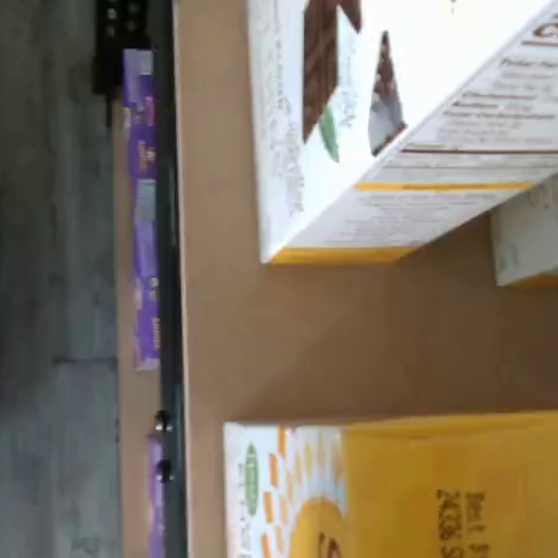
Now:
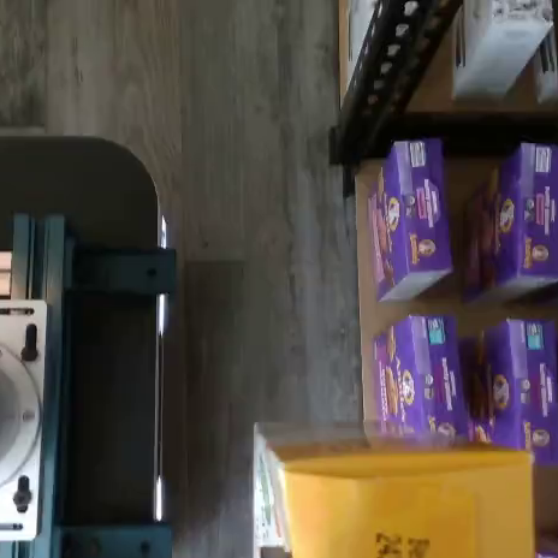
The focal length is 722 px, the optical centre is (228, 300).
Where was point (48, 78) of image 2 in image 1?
out of view
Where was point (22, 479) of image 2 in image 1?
out of view
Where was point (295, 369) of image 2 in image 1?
[54, 298]
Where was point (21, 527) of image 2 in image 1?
out of view
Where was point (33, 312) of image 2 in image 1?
out of view
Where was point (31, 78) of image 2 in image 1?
out of view
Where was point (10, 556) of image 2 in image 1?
out of view
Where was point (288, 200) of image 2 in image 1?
[48, 127]
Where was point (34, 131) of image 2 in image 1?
out of view
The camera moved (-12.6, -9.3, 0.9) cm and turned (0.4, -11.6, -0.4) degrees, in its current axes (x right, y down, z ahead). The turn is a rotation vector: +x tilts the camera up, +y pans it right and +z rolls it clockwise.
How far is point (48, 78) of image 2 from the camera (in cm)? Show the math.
Same point in image 1: out of view, so can't triangulate
Depth by eye ≈ 108.4 cm
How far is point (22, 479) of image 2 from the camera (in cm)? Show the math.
Same point in image 1: out of view, so can't triangulate
Depth by eye ≈ 58.5 cm
